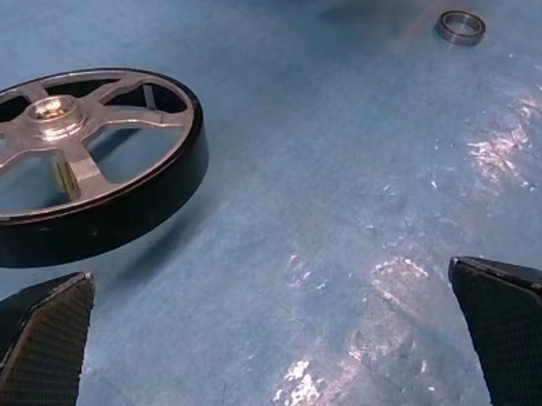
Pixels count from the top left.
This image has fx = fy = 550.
### what is the distance from camera to the spot at pixel column 480, row 4 minus the distance to the spot at pixel column 76, row 82
In inches, please. Reply in plain English.
In this image, the spot at pixel column 480, row 4 is behind the spot at pixel column 76, row 82 by roughly 3.5 in.

### Any idea how far the spot at pixel column 526, row 44 is from the spot at pixel column 318, row 199 (inches)? Reply in plain English.
The 3D distance between the spot at pixel column 526, row 44 and the spot at pixel column 318, row 199 comes to 5.1 in.

### What's farther from the viewpoint: the spot at pixel column 318, row 199 or the spot at pixel column 526, row 44? Reply in plain English.
Comparing the spot at pixel column 318, row 199 with the spot at pixel column 526, row 44, the object at greater depth is the spot at pixel column 526, row 44.

### I need to know: is the spot at pixel column 495, row 28 nearer the camera than the spot at pixel column 455, row 286 is? Yes or no?
no

### Find the real distance, not the image one, between the spot at pixel column 455, row 286 and the spot at pixel column 495, row 28. In inches, please. Reply in plain English.
A string stretched from the spot at pixel column 455, row 286 to the spot at pixel column 495, row 28 would measure 7.1 in.

### If I'm looking through this camera, how far away is the spot at pixel column 13, row 89 (inches)? Reply in plain English.
The camera sees the spot at pixel column 13, row 89 at a depth of 6.5 in.

